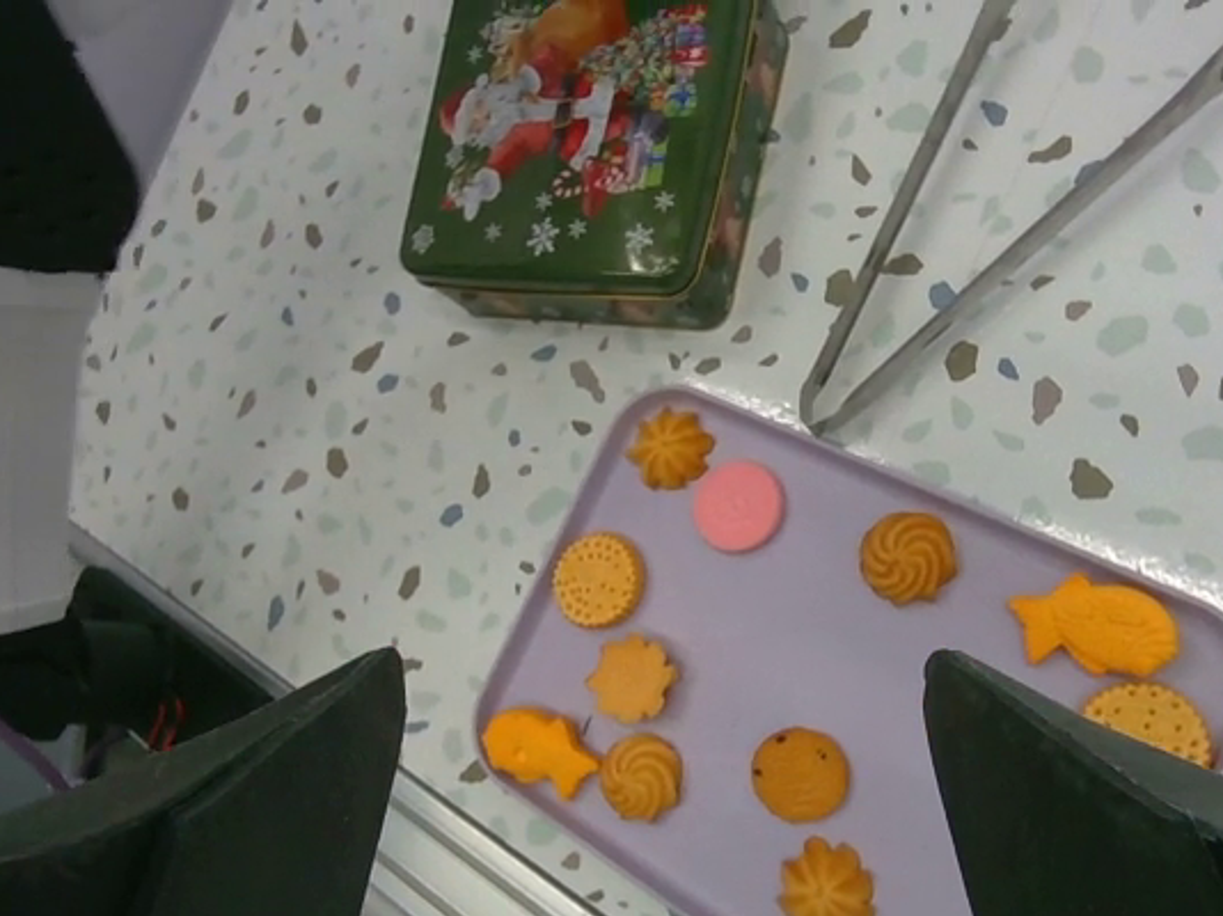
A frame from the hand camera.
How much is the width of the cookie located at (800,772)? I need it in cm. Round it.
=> 4 cm
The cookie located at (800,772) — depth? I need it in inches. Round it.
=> 16 in
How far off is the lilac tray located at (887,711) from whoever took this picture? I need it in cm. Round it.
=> 39 cm
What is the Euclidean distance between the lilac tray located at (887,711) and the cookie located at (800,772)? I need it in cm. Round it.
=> 5 cm
